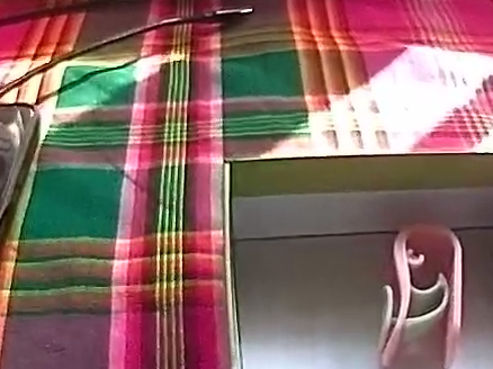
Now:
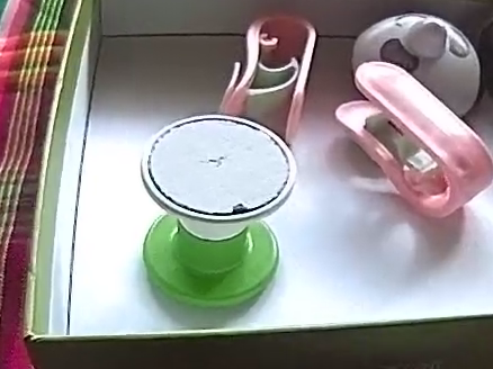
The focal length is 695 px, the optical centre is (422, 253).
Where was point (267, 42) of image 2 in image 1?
[414, 260]
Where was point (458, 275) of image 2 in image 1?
out of view
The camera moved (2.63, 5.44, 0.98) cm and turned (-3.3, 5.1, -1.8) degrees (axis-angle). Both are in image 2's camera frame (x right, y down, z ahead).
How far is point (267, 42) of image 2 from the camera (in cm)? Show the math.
In image 1: (414, 260)
Lens distortion: too large to triangulate
Depth ~ 20.2 cm
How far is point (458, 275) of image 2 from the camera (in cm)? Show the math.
In image 1: out of view, so can't triangulate
Depth ~ 18.4 cm
